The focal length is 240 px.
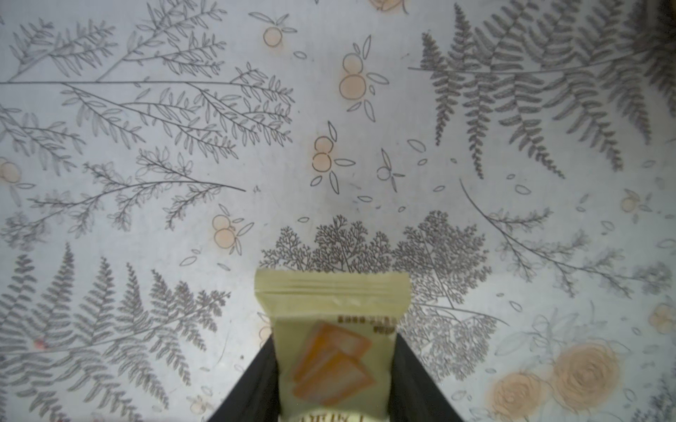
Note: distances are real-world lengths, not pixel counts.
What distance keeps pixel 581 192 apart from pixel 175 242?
21.4 centimetres

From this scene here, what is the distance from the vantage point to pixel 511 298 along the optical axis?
0.426 ft

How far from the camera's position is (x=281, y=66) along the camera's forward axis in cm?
11.4

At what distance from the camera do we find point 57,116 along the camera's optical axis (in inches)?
4.41

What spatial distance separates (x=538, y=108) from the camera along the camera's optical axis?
0.120 metres

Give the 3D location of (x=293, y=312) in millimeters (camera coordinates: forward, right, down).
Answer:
(73, -13, 29)

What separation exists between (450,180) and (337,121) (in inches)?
2.54

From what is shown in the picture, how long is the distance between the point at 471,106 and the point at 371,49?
0.057 m

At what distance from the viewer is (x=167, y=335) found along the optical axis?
4.95 inches

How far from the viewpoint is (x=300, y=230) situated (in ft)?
0.400

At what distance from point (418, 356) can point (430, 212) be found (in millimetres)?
75

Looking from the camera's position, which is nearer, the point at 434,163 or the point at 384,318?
the point at 384,318

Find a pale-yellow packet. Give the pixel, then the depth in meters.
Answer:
(331,328), 0.074 meters

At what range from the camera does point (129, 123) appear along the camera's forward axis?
0.373 ft

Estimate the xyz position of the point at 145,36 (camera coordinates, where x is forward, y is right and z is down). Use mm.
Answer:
(110, -88, -76)

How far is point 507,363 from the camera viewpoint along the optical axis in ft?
0.439

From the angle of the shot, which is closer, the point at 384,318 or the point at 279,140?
the point at 384,318

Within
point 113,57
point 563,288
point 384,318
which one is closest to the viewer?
point 384,318
